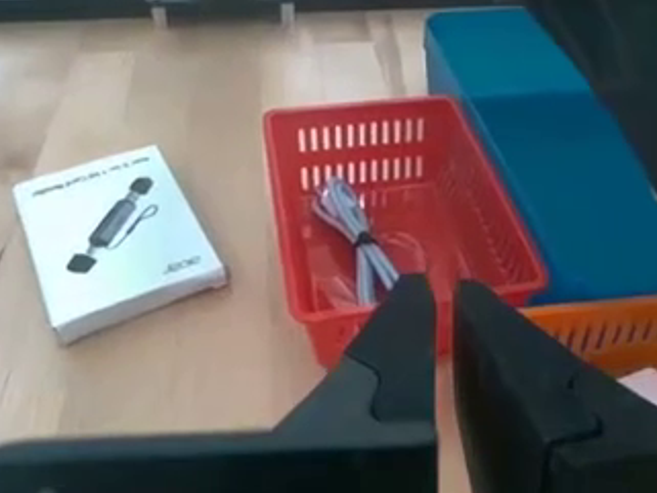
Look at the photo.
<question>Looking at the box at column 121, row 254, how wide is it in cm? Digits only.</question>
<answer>8.3</answer>
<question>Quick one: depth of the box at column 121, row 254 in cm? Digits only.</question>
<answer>34.8</answer>
